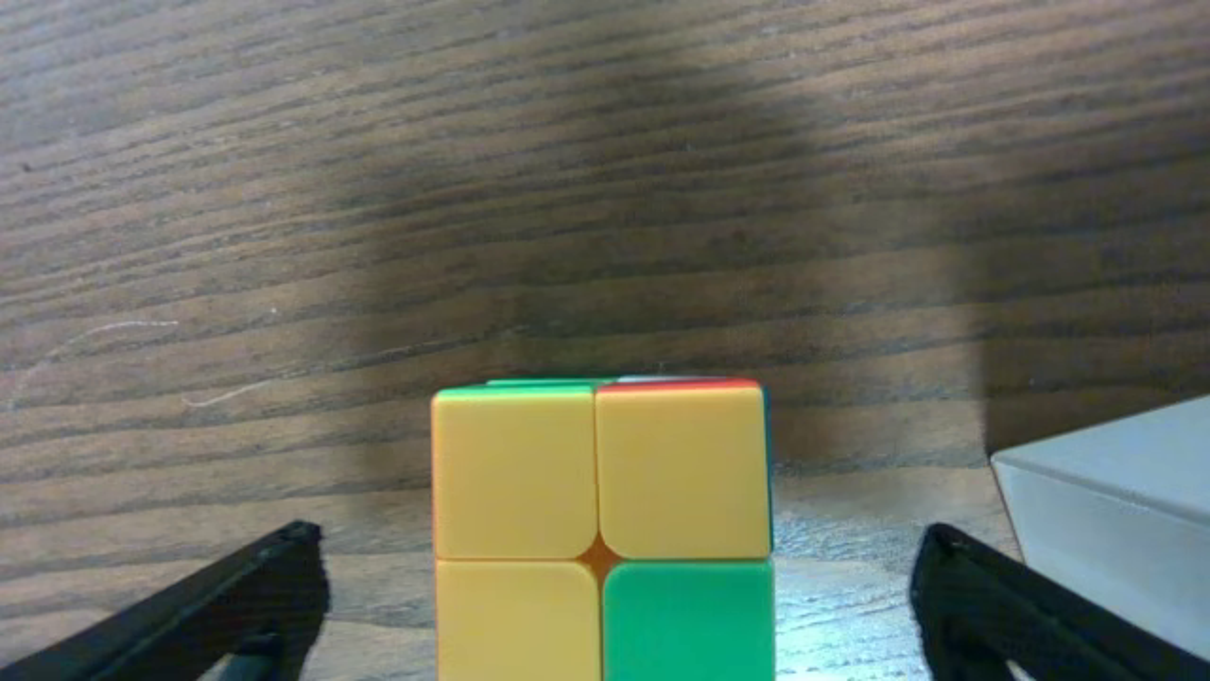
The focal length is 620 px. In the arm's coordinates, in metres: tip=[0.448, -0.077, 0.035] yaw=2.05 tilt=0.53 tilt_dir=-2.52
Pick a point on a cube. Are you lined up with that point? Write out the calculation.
Cube: pixel (604, 540)
Going straight down, the gripper lands at: (603, 559)
Offset right in the image ≈ 0.001 m
Offset up in the image ≈ 0.005 m
Image right, in the arm's axes = (cos(yaw), sin(yaw)) = (cos(2.05), sin(2.05)) = (-0.461, 0.887)
Image up, in the arm's axes = (-sin(yaw), cos(yaw)) = (-0.887, -0.461)
Move = offset right × image right + offset up × image up = 0.001 × (-0.461, 0.887) + 0.005 × (-0.887, -0.461) = (-0.005, -0.001) m
Target = tip + move = (0.448, -0.077) + (-0.005, -0.001) = (0.443, -0.078) m
Length of the move = √((-0.005)² + (-0.001)²) = 0.005 m
Lined up (within 0.02 m)? 0.005 < 0.02, so yes
